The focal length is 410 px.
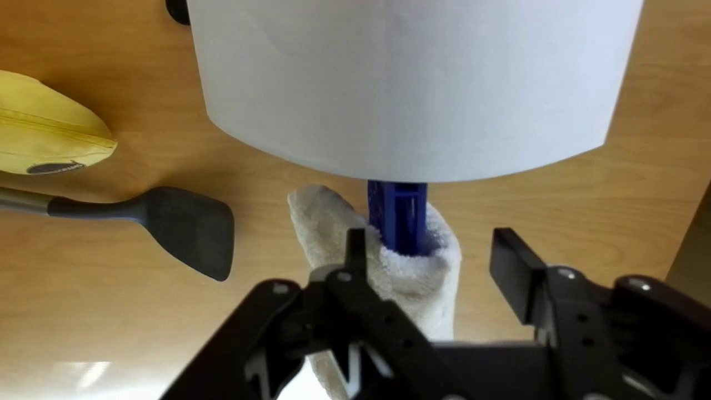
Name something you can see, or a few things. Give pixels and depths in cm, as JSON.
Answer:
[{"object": "towel", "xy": [420, 278], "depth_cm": 16.4}]

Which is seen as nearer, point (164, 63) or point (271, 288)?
point (271, 288)

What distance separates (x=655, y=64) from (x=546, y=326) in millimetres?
398

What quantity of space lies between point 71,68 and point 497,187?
0.423 m

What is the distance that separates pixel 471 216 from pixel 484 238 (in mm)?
34

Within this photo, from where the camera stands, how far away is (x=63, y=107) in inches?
13.81

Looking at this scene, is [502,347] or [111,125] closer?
[502,347]

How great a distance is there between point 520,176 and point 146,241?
412 mm

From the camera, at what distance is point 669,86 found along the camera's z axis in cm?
39.4

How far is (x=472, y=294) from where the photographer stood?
0.501 meters

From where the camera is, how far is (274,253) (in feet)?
1.522

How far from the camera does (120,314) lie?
0.495 metres

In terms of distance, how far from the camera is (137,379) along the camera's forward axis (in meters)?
0.550

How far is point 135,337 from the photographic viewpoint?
514 millimetres

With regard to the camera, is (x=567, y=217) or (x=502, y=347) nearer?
(x=502, y=347)

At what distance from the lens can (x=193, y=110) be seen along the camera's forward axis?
1.261ft

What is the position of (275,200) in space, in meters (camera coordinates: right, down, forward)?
(-0.088, -0.002, 0.432)

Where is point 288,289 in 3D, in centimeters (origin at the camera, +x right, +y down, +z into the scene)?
(-2.0, 2.5, 11.5)
